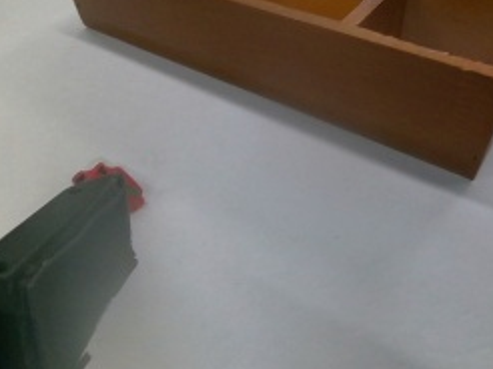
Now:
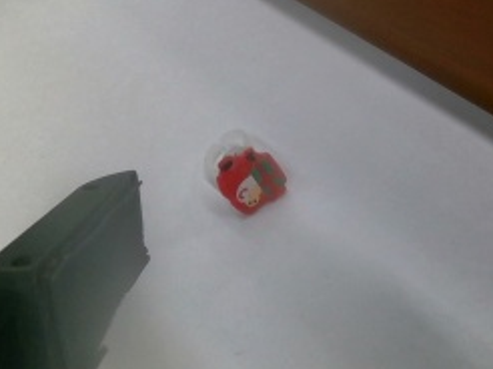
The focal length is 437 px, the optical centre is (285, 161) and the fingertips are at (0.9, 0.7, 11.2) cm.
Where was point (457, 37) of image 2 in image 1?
[272, 59]
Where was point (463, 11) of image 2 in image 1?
[269, 37]
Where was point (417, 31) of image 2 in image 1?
[245, 60]
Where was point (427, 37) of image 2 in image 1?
[253, 64]
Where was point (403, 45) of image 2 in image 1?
[240, 74]
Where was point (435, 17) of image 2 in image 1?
[253, 46]
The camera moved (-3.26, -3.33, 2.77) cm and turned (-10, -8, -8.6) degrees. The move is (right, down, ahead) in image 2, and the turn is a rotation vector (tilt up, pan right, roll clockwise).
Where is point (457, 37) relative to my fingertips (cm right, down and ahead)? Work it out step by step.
Same point in image 1: (272, 59)
Lens distortion: small
Without the rotation = (272, 59) rotated by (10, 8, 8.6) degrees = (357, -23)
Parallax in x = 357 - 457 = -100 px
Pixels from centre = 357 - 285 = 72 px
Depth = (focal length × move right - pixels from centre × move ahead) / parallax = (437 × (-3.26) - 72 × 2.77) / (-100) = (-1424.62 - 199.44) / (-100) = -1624.06 / (-100) = 16.2 cm
Right of the camera = (x - centre x) × depth / focal length = (457 - 285) × 16.2 / 437 = 6.4 cm
Down from the camera = (y - centre y) × depth / focal length = (37 - 161) × 16.2 / 437 = -4.6 cm
From the fingertips = (right, down, depth) - fingertips = (6.4, -4.6, 16.2) - (0.9, 0.7, 11.2) = (5.5, -5.3, 5.0) cm
Would the fingertips close on that exact spot? no
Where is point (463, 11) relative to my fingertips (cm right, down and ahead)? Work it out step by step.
Same point in image 1: (269, 37)
Lens distortion: small
Without the rotation = (269, 37) rotated by (10, 8, 8.6) degrees = (357, -48)
Parallax in x = 357 - 463 = -106 px
Pixels from centre = 357 - 285 = 72 px
Depth = (focal length × move right - pixels from centre × move ahead) / parallax = (437 × (-3.26) - 72 × 2.77) / (-106) = (-1424.62 - 199.44) / (-106) = -1624.06 / (-106) = 15.3 cm
Right of the camera = (x - centre x) × depth / focal length = (463 - 285) × 15.3 / 437 = 6.2 cm
Down from the camera = (y - centre y) × depth / focal length = (11 - 161) × 15.3 / 437 = -5.3 cm
From the fingertips = (right, down, depth) - fingertips = (6.2, -5.3, 15.3) - (0.9, 0.7, 11.2) = (5.3, -6.0, 4.1) cm
Would the fingertips close on that exact spot? no
